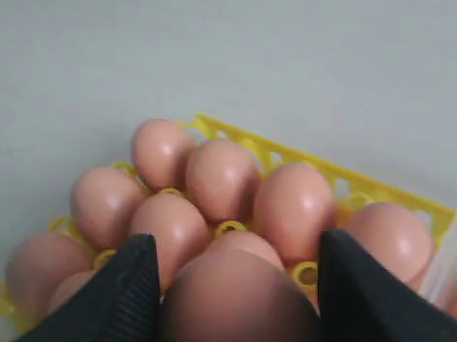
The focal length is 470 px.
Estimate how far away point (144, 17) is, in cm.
53.8
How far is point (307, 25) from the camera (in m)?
0.45
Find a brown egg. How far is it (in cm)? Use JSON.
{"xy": [108, 196], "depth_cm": 25.9}
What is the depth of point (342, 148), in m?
0.33
